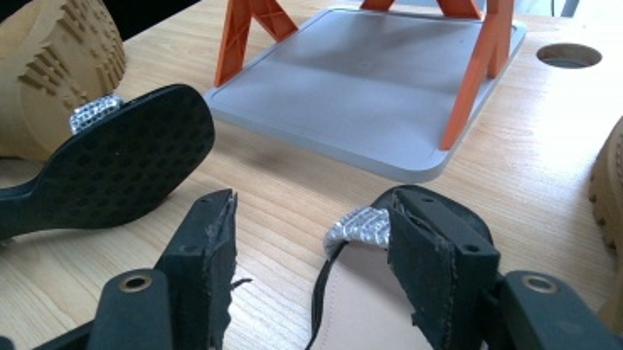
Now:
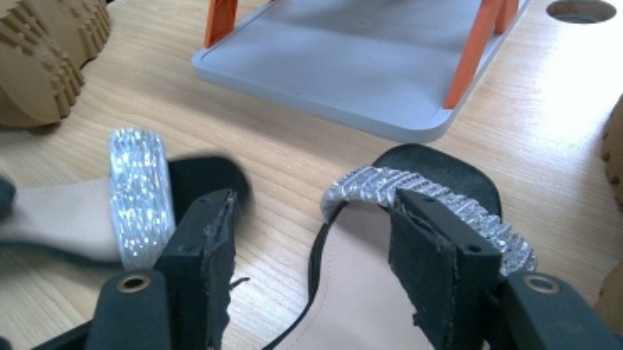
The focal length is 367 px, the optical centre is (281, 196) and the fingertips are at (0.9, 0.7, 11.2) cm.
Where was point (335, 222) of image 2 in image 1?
[337, 260]
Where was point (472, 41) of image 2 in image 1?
[466, 84]
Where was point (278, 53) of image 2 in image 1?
[284, 92]
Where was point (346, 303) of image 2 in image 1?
[347, 338]
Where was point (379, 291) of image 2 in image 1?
[379, 327]
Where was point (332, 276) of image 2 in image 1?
[334, 312]
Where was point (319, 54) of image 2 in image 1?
[322, 95]
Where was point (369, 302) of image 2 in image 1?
[369, 337]
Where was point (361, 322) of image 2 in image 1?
out of view
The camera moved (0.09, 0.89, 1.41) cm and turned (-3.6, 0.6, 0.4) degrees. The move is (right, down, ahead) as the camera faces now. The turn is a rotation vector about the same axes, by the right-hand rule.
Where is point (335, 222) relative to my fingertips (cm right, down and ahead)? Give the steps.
Match in image 1: (337, 260)
Lens distortion: small
Without the rotation = (337, 260) rotated by (3.6, -0.6, -0.4) degrees = (333, 236)
Shift in y = 236 - 222 = 14 px
Pixels from centre = 236 - 196 = 40 px
Depth = (focal length · move down - pixels from centre · move ahead) / shift = (367 · 0.89 - 40 · 1.41) / 14 = (326.63 - 56.4) / 14 = 270.23 / 14 = 19.3 cm
Right of the camera = (x - centre x) · depth / focal length = (335 - 281) · 19.3 / 367 = 2.8 cm
Down from the camera = (y - centre y) · depth / focal length = (222 - 196) · 19.3 / 367 = 1.4 cm
From the fingertips = (right, down, depth) - fingertips = (2.8, 1.4, 19.3) - (0.9, 0.7, 11.2) = (1.9, 0.7, 8.1) cm
Between the fingers? no
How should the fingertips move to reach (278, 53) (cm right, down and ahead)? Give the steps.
Match in image 1: (284, 92)
Lens distortion: small, but the shift is too small to rely on once the turn is undone
Estimated depth ≈ 33.4 cm
Right of the camera = (x - centre x) · depth / focal length = (278 - 281) · 33.4 / 367 = -0.3 cm
Down from the camera = (y - centre y) · depth / focal length = (53 - 196) · 33.4 / 367 = -13.0 cm
From the fingertips = (right, down, depth) - fingertips = (-0.3, -13.0, 33.4) - (0.9, 0.7, 11.2) = (-1.2, -13.7, 22.2) cm
Between the fingers? no
